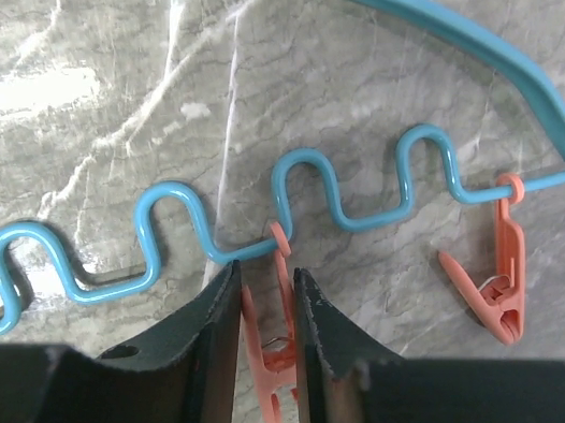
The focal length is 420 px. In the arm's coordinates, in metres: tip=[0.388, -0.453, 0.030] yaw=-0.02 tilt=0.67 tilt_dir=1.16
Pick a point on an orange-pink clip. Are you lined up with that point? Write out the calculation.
Orange-pink clip: at (496, 303)
Where the gripper would land if lowered straight down: (262, 264)
Error right in the picture ~ 0.102 m
Error up in the picture ~ -0.024 m
Picture right, in the arm's axes = (cos(yaw), sin(yaw)) = (cos(-0.02), sin(-0.02)) = (1.000, -0.020)
Picture up, in the arm's axes = (-sin(yaw), cos(yaw)) = (0.020, 1.000)
Move = error right * picture right + error up * picture up = 0.102 * (1.000, -0.020) + (-0.024) * (0.020, 1.000) = (0.102, -0.026) m
New position = tip + move = (0.388, -0.453) + (0.102, -0.026) = (0.490, -0.479) m
Distance to move = sqrt(0.102**2 + (-0.026)**2) = 0.105 m
Lined up (within 0.02 m)? 0.105 >= 0.02, so no
